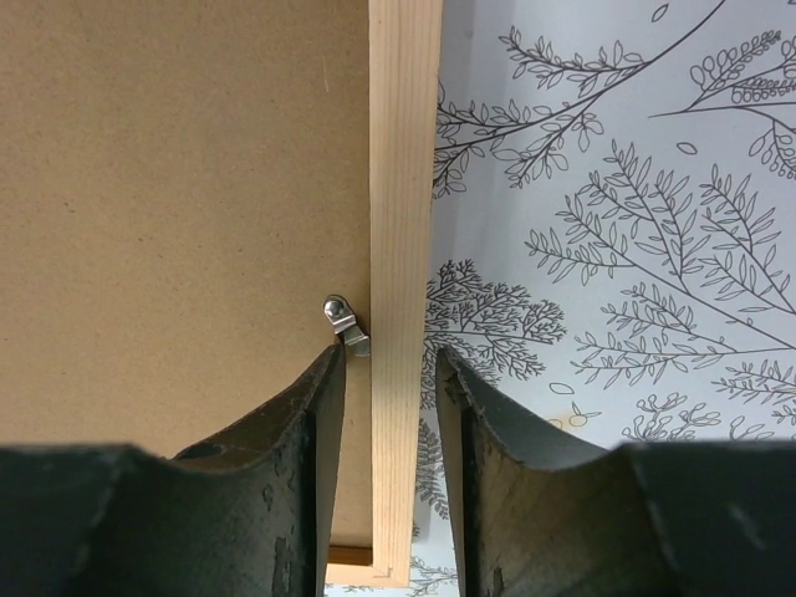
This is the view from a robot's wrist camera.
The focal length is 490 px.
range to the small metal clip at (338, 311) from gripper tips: 0.021 m
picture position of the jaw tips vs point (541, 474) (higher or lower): Higher
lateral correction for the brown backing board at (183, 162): Left
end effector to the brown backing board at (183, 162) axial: 0.031 m
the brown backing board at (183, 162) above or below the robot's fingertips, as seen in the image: Above
